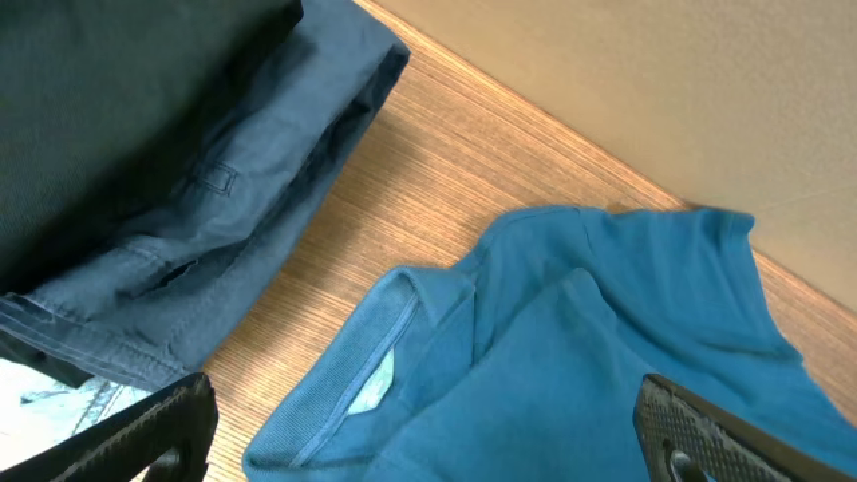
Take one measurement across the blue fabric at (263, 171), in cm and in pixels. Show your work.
Physical size ≈ 22.7 cm
Edge pixels: (71, 360), (397, 40)
Apparent size = √((397 − 71)² + (360 − 40)²) = 457 px
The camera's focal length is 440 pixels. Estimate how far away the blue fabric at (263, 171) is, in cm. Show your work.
Distance from the camera = focal length × physical size ÷ apparent size = 440 × 22.7 ÷ 457 = 21.9 cm
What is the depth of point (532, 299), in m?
0.343
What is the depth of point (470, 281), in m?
0.323
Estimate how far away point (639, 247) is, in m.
0.387
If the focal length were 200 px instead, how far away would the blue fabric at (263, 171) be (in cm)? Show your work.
Distance from the camera = focal length × physical size ÷ apparent size = 200 × 22.7 ÷ 457 = 9.9 cm
